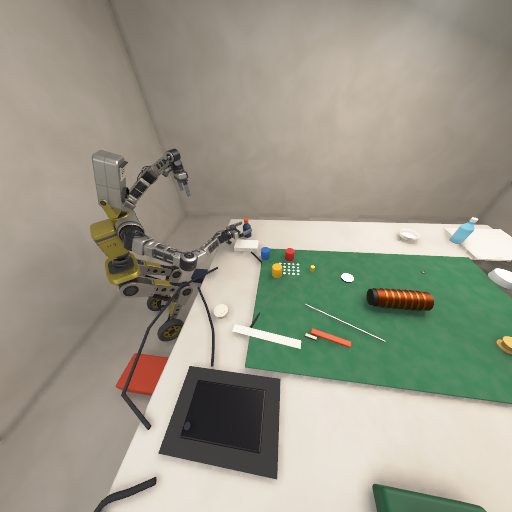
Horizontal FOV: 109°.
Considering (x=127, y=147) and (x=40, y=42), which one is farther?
(x=127, y=147)

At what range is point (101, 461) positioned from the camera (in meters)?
1.065

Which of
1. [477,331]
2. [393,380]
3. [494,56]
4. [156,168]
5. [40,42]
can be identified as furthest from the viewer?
[494,56]

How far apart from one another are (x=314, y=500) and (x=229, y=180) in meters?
2.851

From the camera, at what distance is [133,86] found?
2.005 meters

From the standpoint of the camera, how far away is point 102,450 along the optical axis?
109.8 centimetres

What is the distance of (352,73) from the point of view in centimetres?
178.6

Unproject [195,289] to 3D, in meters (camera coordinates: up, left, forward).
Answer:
(-0.360, 0.649, 1.961)

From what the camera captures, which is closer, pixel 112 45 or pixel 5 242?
pixel 5 242

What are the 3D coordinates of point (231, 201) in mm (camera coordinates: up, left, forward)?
(863, 388, 2891)

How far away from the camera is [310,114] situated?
203.9cm

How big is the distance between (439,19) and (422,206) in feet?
5.974

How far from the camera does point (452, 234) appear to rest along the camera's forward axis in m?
1.225

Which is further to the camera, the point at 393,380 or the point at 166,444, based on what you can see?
the point at 393,380

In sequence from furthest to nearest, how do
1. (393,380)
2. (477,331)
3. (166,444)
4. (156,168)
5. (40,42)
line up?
(40,42) → (156,168) → (477,331) → (393,380) → (166,444)

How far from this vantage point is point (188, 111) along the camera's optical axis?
2173mm

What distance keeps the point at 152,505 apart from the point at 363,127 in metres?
3.020

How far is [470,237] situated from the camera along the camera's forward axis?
1193 mm

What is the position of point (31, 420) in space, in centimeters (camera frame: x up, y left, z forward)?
(-110.1, 150.2, 122.2)

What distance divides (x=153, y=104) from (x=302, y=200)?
2216 millimetres

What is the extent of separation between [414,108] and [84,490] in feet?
12.814

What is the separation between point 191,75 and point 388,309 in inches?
109.15

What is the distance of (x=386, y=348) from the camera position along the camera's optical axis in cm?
72.8
